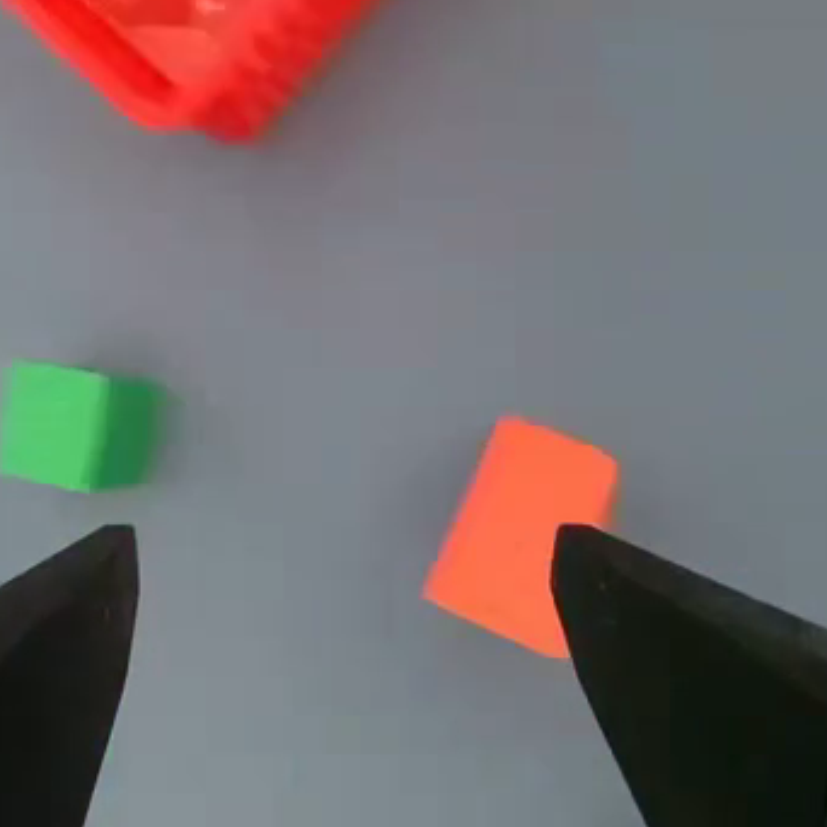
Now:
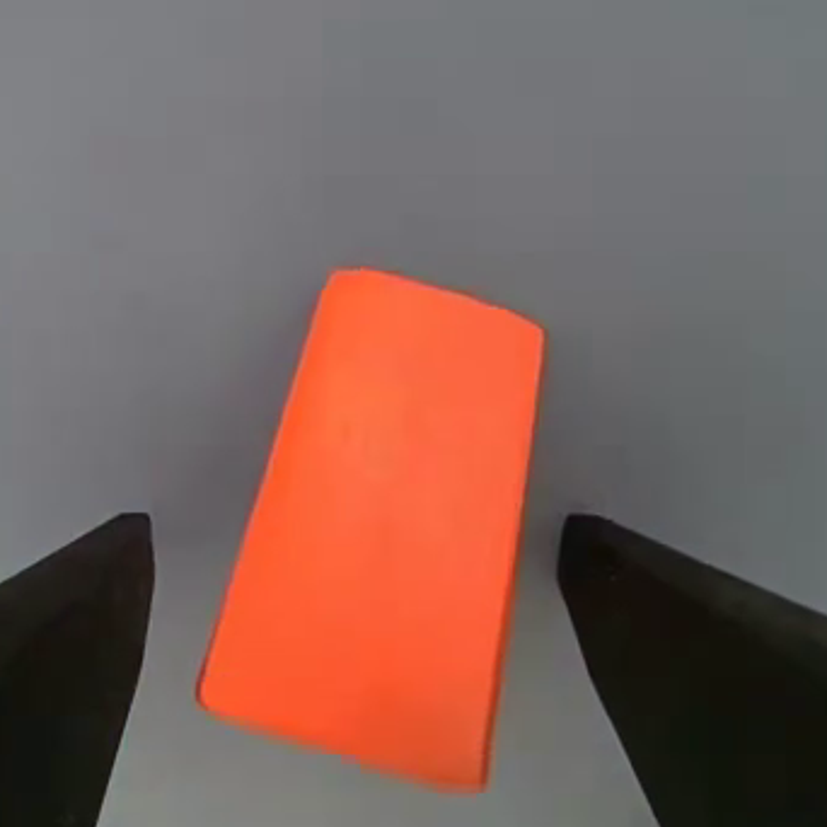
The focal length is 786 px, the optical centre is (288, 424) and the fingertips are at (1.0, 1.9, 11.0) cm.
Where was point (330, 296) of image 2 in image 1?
[495, 439]
